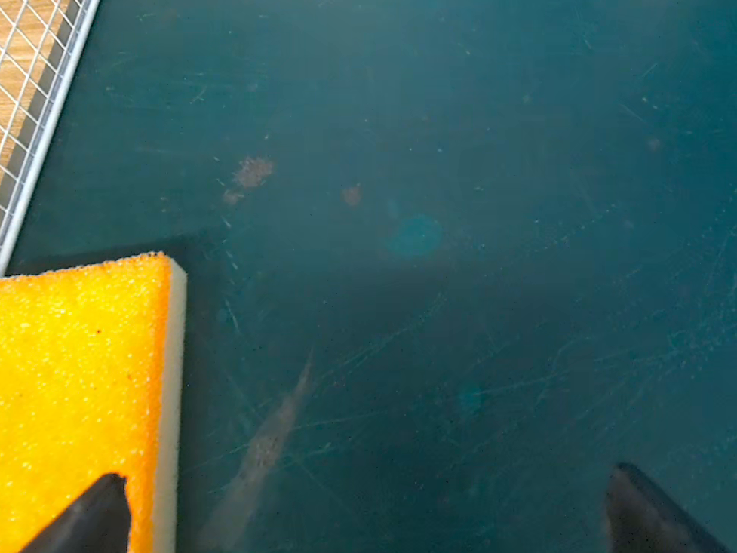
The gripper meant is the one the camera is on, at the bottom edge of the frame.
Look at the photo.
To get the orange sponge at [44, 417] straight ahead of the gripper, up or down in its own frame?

Down.

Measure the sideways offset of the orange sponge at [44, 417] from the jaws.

Left 0.094 meters.

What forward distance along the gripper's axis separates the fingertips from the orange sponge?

Approx. 0.049 meters.

